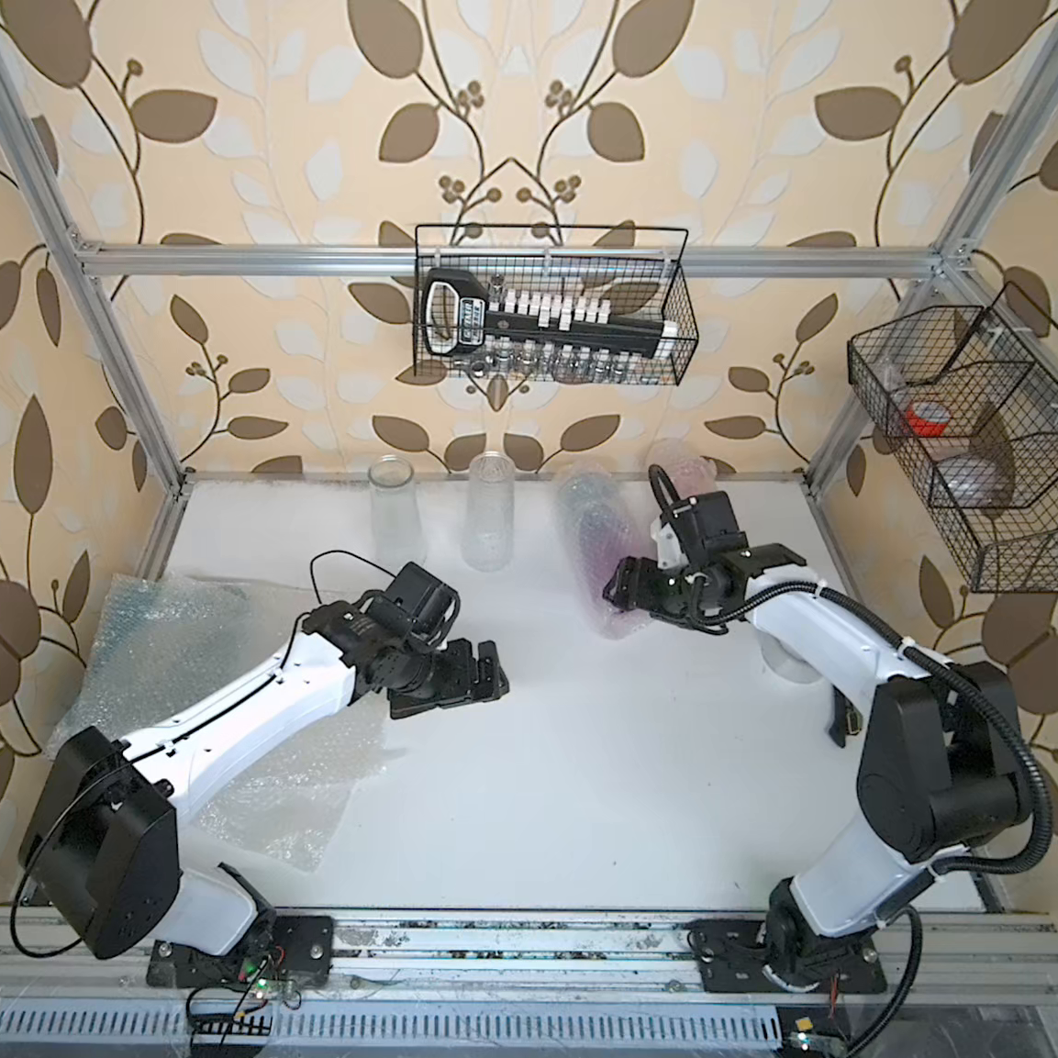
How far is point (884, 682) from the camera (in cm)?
49.6
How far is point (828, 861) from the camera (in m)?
0.609
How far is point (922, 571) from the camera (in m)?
1.010
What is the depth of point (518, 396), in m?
1.137
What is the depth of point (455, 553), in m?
1.113
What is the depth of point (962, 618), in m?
0.928
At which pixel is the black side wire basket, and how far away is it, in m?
(997, 424), 0.816 m
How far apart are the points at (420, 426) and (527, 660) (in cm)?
44.7
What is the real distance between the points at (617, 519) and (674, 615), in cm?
23.8
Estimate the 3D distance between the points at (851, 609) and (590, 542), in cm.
48.8
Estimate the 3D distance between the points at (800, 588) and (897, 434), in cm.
37.5
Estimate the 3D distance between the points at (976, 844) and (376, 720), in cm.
65.1
